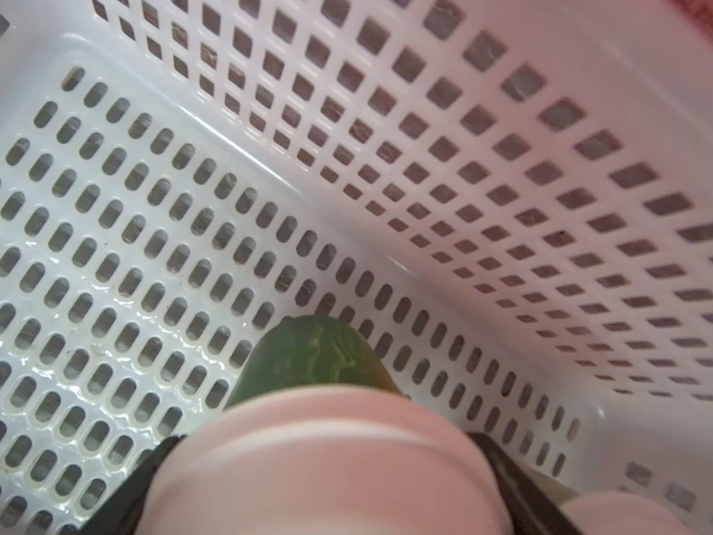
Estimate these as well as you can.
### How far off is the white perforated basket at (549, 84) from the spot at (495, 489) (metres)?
It comes to 0.071m.

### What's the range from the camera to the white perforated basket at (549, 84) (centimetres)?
Its depth is about 7.5cm.

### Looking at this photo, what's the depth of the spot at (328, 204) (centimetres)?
The camera is 14.6cm from the spot at (328, 204).

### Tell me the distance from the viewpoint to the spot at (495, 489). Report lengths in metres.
Approximately 0.073m.

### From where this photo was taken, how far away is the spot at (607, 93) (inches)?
2.8in or so.

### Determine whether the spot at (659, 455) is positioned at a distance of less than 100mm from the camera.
no

